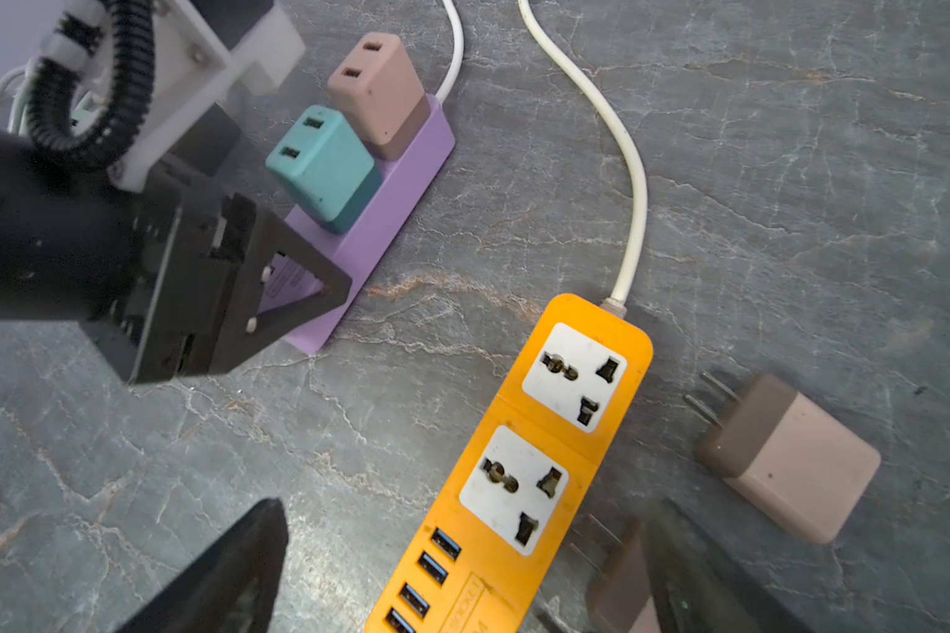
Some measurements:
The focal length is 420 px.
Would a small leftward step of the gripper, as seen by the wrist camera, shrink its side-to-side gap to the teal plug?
yes
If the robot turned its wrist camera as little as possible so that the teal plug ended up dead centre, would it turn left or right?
left
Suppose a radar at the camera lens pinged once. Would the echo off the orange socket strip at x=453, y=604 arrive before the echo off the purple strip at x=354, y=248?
yes
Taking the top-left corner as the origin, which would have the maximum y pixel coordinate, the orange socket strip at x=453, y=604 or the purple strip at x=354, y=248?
the orange socket strip
